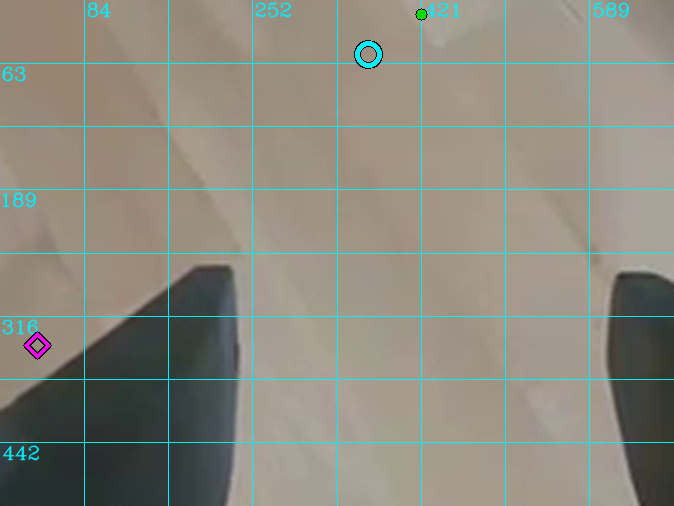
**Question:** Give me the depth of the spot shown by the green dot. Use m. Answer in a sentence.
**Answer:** The spot shown by the green dot lies at roughly 0.357 meters from the camera.

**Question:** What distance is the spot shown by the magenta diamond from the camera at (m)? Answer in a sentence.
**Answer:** The spot shown by the magenta diamond sits 0.294 meters from the camera.

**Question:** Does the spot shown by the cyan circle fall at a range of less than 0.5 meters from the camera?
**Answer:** Yep.

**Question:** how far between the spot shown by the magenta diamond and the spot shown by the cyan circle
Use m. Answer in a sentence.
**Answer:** A straight line from the spot shown by the magenta diamond to the spot shown by the cyan circle would be 0.140 meters long.

